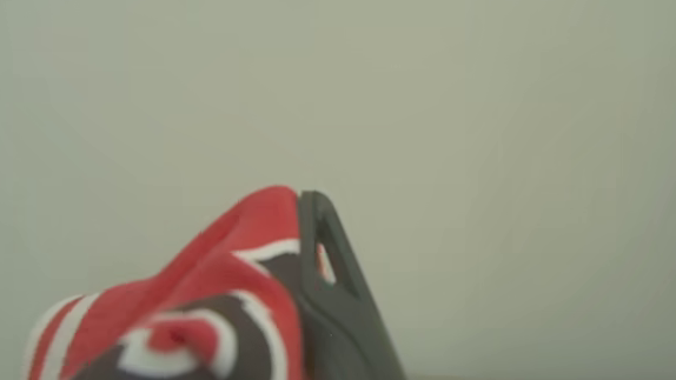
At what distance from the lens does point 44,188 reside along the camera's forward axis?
673 mm

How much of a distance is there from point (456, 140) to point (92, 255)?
49.4cm

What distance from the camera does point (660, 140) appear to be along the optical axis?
2.771 ft

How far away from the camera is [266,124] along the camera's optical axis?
0.72m

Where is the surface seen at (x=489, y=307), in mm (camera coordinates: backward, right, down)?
(-853, 221, 172)

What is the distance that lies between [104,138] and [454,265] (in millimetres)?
497

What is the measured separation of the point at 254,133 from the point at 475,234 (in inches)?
13.42

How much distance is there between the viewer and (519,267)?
0.85 meters

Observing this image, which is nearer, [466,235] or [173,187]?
[173,187]

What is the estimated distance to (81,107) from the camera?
66.3cm

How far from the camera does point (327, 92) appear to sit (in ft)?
2.39

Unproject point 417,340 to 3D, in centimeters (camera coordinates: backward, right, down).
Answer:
(-83.9, 11.5, 21.7)

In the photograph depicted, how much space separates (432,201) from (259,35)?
0.32 m

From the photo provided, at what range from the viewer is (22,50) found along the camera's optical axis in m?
0.63

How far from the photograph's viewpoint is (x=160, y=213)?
2.347ft

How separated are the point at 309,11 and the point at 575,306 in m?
0.59

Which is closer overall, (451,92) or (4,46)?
(4,46)

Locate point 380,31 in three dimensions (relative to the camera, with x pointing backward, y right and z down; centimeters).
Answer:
(-72.1, 5.3, -19.9)

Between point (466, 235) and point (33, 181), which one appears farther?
point (466, 235)

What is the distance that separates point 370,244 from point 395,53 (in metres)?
0.25

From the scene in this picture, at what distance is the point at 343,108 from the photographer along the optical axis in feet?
2.42
